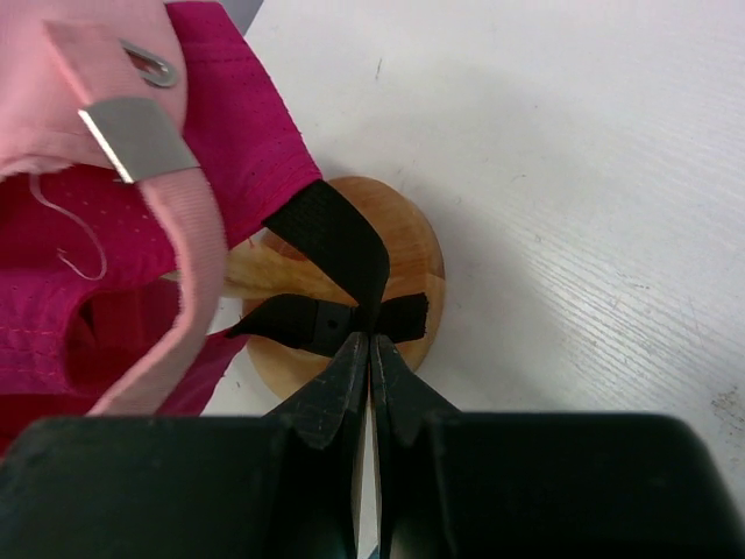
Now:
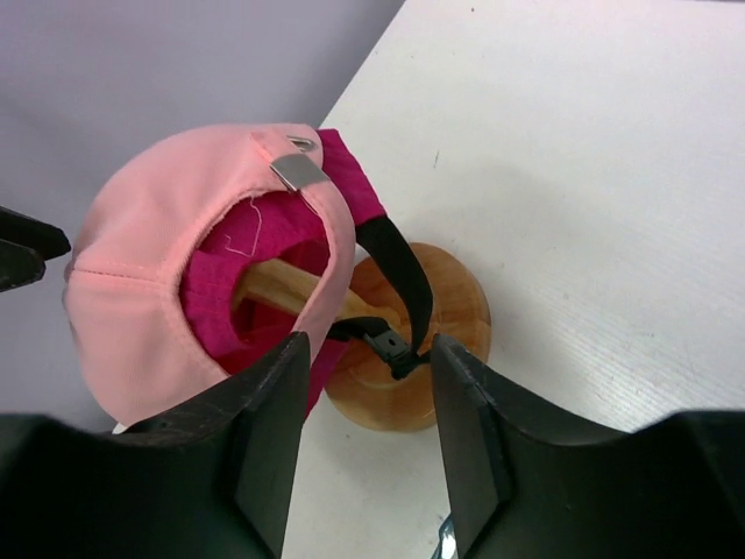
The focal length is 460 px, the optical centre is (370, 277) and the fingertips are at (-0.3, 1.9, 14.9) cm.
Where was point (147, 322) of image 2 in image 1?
out of view
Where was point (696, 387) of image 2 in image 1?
[703, 354]
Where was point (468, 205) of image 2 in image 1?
[417, 125]
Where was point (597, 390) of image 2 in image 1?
[575, 359]
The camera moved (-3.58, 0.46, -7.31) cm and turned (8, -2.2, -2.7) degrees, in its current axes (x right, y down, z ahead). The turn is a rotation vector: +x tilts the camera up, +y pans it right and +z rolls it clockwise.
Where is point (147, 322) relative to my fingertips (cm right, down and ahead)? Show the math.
Match in image 1: out of view, so can't triangulate
Depth by eye ≈ 18.6 cm
Right of the camera = (x - centre x) * depth / focal length = (147 - 370) * 18.6 / 460 = -9.0 cm
Down from the camera = (y - centre y) * depth / focal length = (322 - 277) * 18.6 / 460 = 1.8 cm
Offset = (right, down, depth) - fingertips = (-9.0, 1.8, 18.6) - (-0.3, 1.9, 14.9) = (-8.7, -0.1, 3.7) cm
Between the fingers? no
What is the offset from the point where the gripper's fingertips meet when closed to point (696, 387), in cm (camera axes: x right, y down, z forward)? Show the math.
Match in image 1: (703, 354)
Lens distortion: small
Without the rotation = (703, 354) rotated by (-8, 2.2, 2.7) degrees = (738, 443)
Shift in y = 443 - 387 = 56 px
Pixels from centre = 443 - 277 = 166 px
Depth = (focal length * move down - pixels from centre * move ahead) / shift = (460 * 0.46 - 166 * (-7.31)) / 56 = (211.6 - (-1213.46)) / 56 = 1425.06 / 56 = 25.4 cm
Right of the camera ≈ 18.3 cm
Down from the camera ≈ 6.1 cm
Offset = (right, down, depth) - fingertips = (18.3, 6.1, 25.4) - (-0.3, 1.9, 14.9) = (18.6, 4.2, 10.5) cm
Between the fingers? no
